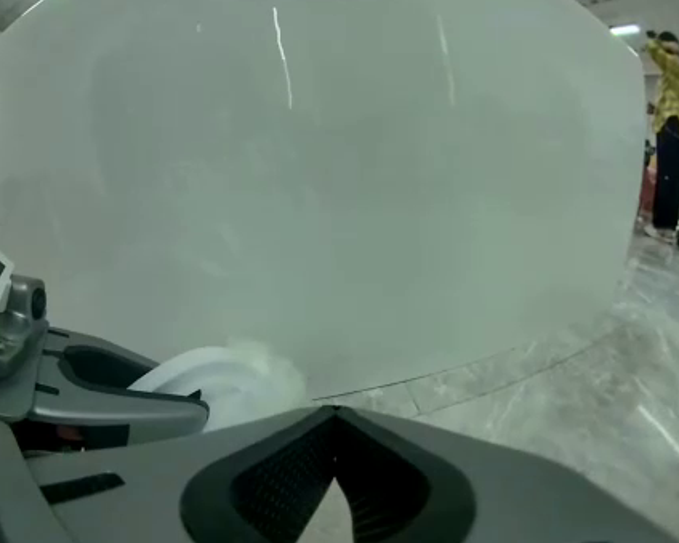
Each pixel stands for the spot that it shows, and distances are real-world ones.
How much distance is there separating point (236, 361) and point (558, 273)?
45.2 centimetres

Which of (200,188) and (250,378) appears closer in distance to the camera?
(250,378)

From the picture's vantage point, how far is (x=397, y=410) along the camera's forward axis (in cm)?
28.8

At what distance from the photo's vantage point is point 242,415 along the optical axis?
0.460ft

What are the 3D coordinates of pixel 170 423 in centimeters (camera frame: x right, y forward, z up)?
(-9.2, 10.0, -8.1)

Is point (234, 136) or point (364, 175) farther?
point (364, 175)

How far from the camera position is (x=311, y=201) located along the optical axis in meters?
0.22

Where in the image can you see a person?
[670, 127]

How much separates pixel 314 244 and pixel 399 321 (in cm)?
14.3

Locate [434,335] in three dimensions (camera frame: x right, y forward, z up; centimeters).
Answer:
(13.0, 30.8, -8.6)

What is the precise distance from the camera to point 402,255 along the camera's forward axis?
0.25 meters

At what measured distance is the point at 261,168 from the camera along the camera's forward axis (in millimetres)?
196

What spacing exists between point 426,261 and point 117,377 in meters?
0.30

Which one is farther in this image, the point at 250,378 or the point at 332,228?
the point at 332,228

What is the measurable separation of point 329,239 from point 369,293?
0.256ft

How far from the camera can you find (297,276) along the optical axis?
0.24 metres

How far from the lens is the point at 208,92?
158mm

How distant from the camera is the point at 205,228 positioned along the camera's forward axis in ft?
0.69
